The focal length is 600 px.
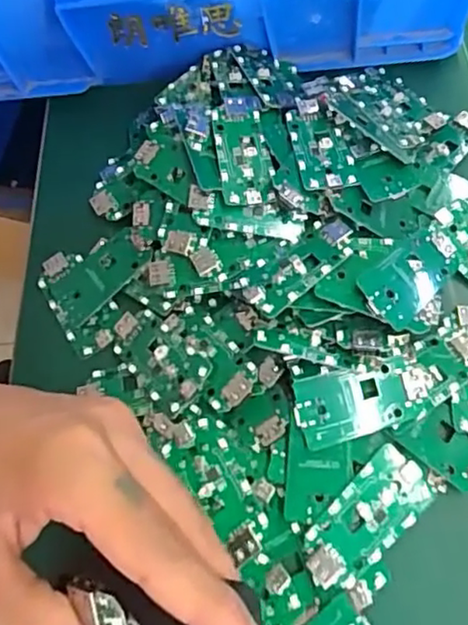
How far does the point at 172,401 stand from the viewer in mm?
327

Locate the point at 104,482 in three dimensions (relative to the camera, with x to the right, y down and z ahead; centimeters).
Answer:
(-3.9, 4.7, 20.7)

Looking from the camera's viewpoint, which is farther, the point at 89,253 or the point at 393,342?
the point at 89,253

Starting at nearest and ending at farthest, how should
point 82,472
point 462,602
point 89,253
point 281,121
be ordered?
1. point 82,472
2. point 462,602
3. point 281,121
4. point 89,253

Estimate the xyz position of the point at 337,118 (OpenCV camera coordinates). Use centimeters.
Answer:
(6.2, -11.6, 33.5)

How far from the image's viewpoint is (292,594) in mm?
306

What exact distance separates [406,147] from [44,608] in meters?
0.267

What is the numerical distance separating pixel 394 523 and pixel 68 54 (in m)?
0.326

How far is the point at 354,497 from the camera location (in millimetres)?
308

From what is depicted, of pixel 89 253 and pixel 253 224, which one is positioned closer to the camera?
pixel 253 224

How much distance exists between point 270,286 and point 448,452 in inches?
4.59

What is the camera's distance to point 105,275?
0.359 m

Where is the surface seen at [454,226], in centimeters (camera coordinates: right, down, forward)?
(12.5, -5.1, 33.2)

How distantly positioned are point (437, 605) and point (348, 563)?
42mm

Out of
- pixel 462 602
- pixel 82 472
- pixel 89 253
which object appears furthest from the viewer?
pixel 89 253

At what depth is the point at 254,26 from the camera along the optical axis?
0.353 m

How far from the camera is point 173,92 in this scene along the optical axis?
0.361 metres

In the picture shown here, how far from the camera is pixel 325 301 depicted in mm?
308

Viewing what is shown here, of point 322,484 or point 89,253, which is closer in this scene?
point 322,484

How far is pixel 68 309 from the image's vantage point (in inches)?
14.26

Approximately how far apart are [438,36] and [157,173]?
0.207 metres

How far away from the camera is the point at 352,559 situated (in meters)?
0.306
